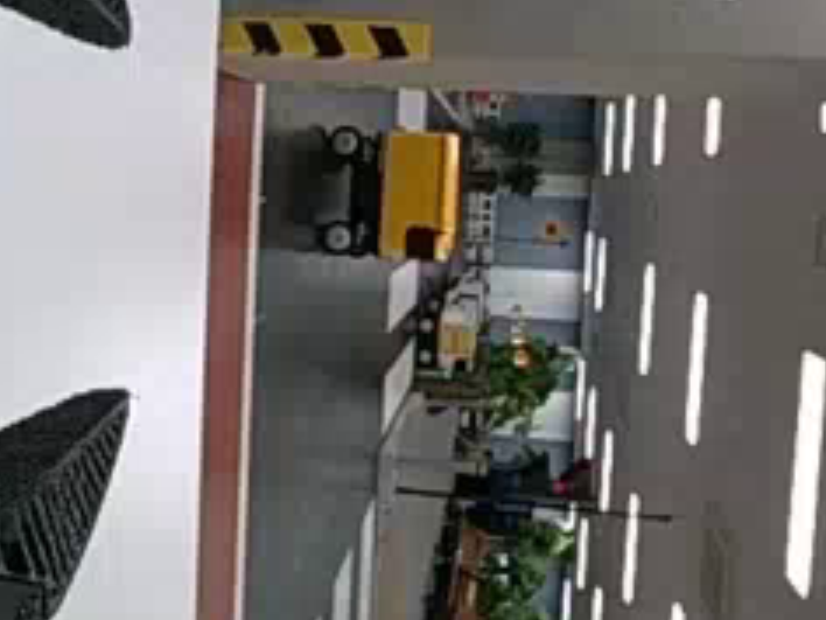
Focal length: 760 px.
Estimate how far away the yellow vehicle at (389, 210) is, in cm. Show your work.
True size ~ 68.8 cm
Endpoints: (386, 257), (395, 135)
Size in pixels = sqrt((395 - 386)**2 + (257 - 135)**2) = 122 px
Distance = focal length * true size / size in pixels = 760 * 68.8 / 122 = 428.6 cm
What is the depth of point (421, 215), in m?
4.227
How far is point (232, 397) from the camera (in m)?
3.093
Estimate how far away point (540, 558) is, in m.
10.695
